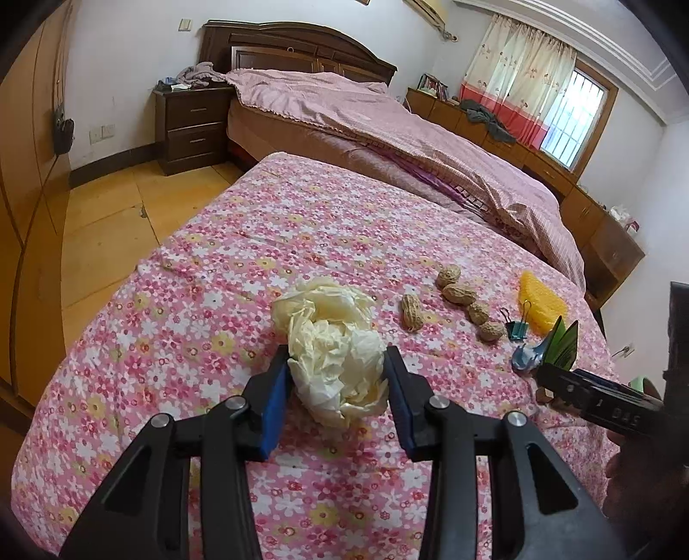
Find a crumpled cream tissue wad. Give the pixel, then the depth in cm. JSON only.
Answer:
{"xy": [336, 379], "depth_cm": 9.4}

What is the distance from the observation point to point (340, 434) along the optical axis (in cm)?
11.4

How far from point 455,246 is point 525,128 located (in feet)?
10.77

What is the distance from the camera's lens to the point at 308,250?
199 millimetres

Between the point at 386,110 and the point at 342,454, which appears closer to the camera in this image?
the point at 342,454

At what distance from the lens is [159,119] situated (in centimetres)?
102.7

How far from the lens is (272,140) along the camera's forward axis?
1.06 metres

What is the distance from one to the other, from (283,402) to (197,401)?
0.05m

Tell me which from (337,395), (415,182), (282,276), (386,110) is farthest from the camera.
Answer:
(386,110)

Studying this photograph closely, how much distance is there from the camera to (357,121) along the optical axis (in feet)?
2.96

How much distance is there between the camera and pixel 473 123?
7.664ft

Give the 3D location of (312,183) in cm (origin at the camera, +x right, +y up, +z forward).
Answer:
(-3.2, 11.5, 28.4)

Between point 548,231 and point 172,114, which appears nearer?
point 548,231

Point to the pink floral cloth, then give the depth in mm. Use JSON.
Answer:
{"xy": [302, 215], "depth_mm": 233}

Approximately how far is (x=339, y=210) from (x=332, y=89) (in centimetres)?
170.0

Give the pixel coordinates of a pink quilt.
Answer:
(388,116)

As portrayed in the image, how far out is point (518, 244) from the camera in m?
0.64

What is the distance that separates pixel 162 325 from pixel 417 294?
0.575 feet

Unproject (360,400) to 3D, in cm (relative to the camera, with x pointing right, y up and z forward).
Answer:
(0.7, -4.5, 9.5)

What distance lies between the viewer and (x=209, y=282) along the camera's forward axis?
15.0cm
